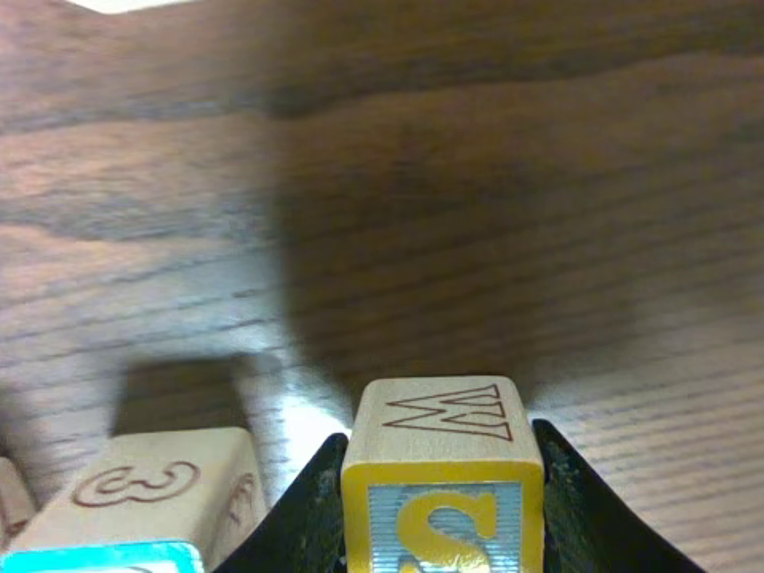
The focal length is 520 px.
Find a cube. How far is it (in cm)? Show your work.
Location: (441, 470)
Opposite edges: (343, 474), (543, 474)
Span in the image = 543 - 343 = 200 px
Actual span ≈ 3.0 cm
Distance from the camera = focal length * actual span / span in the image = 520 * 3.0 / 200 = 7.8 cm
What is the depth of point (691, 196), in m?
0.095
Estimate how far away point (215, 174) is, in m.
0.091
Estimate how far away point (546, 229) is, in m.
0.096
